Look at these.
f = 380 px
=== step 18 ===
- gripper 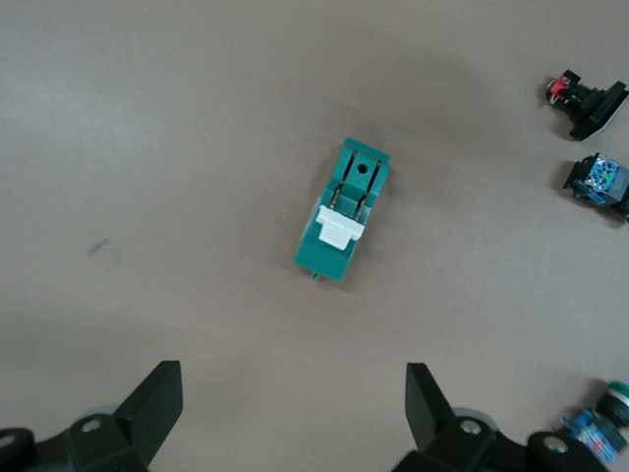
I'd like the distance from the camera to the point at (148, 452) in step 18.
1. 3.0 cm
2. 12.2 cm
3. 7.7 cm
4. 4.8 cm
2

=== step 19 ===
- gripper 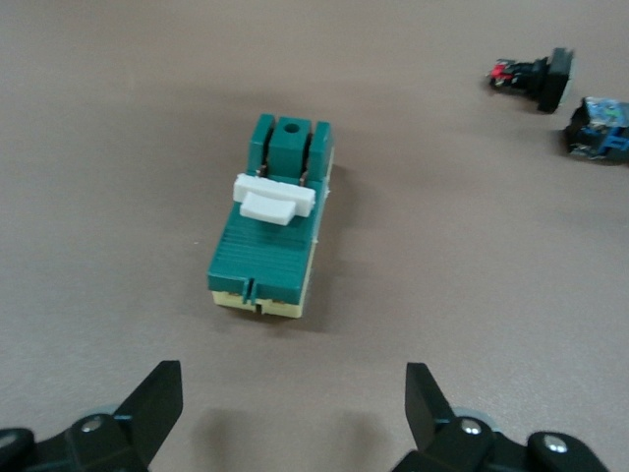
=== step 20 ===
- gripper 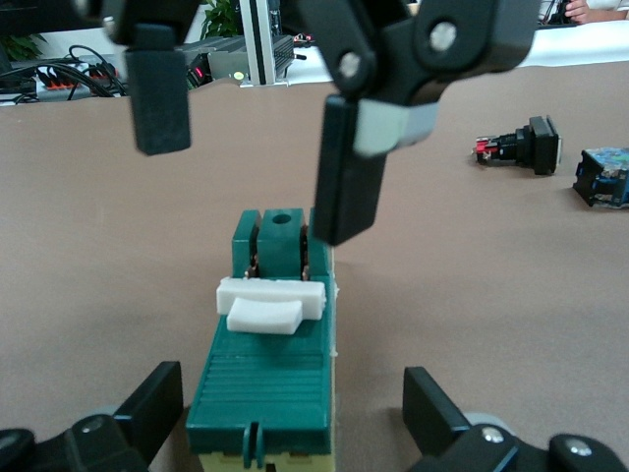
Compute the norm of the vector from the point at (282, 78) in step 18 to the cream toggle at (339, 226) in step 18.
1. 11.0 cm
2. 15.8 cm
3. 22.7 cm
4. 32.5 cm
2

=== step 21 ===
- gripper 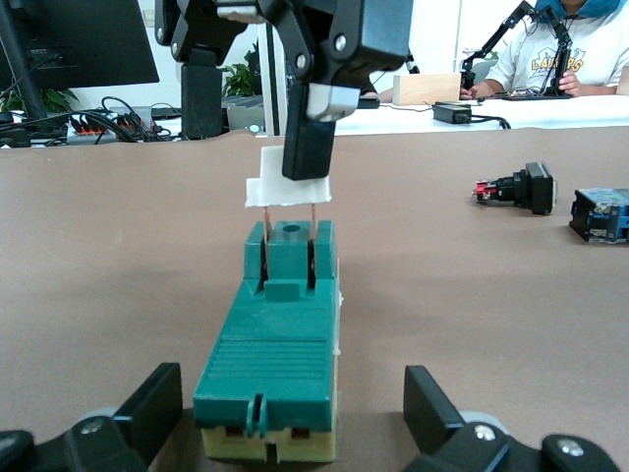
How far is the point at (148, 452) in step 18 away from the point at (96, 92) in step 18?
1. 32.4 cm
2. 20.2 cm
1

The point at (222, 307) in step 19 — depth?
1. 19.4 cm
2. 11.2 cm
1

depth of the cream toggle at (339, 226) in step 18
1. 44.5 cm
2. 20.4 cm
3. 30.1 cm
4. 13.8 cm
3

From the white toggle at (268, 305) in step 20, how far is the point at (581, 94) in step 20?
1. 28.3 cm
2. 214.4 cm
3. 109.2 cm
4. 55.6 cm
4

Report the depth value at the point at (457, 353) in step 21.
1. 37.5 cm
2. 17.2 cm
2

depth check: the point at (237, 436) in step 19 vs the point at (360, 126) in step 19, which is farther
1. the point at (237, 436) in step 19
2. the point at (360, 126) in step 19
2

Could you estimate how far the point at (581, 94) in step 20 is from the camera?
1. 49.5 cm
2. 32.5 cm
1

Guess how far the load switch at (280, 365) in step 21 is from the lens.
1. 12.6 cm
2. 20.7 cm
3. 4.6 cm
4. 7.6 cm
1

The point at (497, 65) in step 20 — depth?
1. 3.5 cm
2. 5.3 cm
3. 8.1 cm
3

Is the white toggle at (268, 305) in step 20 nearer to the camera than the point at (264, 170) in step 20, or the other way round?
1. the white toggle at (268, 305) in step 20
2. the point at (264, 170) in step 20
1

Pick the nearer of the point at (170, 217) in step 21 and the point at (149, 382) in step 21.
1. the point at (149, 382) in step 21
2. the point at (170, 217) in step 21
1

